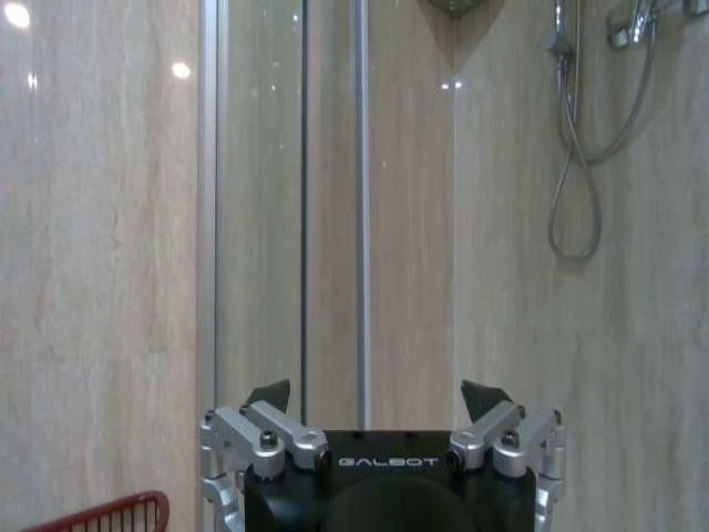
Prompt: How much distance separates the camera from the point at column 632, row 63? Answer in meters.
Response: Roughly 0.891 meters.

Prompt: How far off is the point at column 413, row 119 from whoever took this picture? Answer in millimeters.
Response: Roughly 1173 millimeters.

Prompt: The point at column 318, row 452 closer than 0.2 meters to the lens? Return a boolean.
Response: True

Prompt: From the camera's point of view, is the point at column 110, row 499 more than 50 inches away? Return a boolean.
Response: False

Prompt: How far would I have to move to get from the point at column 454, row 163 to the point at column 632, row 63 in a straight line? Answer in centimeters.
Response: Roughly 52.2 centimeters.

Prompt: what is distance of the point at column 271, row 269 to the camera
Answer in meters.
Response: Roughly 0.848 meters.

